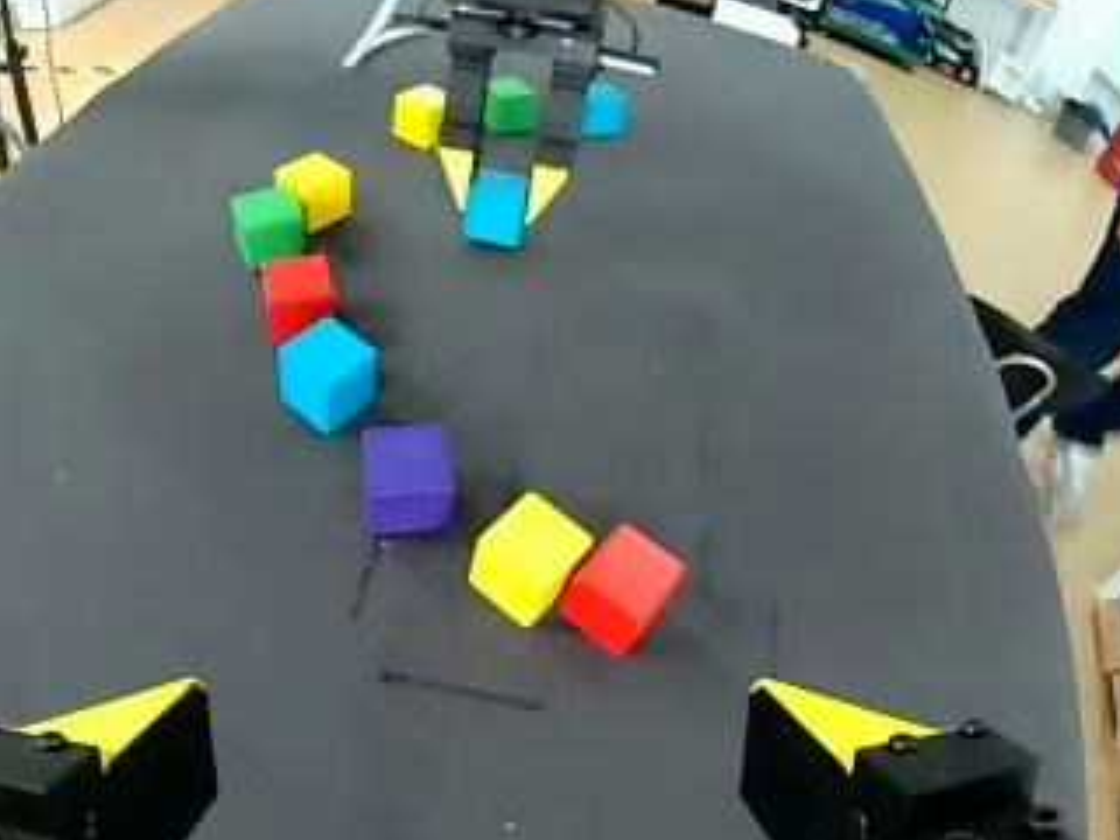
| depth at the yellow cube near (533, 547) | 25.0 centimetres |
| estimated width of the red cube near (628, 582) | 3.0 centimetres |
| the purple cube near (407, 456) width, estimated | 3.2 centimetres |
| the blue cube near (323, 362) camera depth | 29.0 centimetres |
